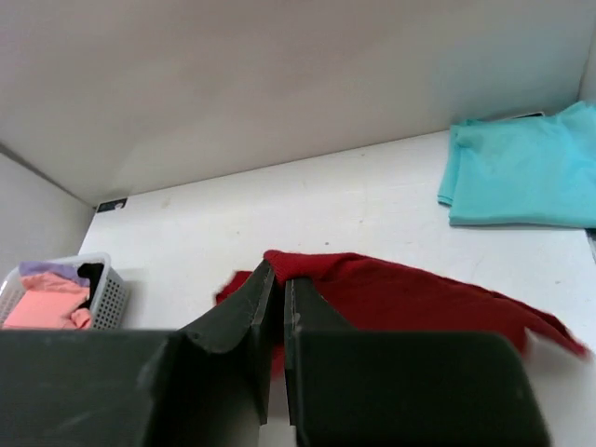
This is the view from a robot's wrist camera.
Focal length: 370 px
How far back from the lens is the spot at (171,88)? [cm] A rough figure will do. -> roughly 66 cm
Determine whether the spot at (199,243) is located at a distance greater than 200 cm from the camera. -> no
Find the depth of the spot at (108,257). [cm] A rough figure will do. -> roughly 72 cm
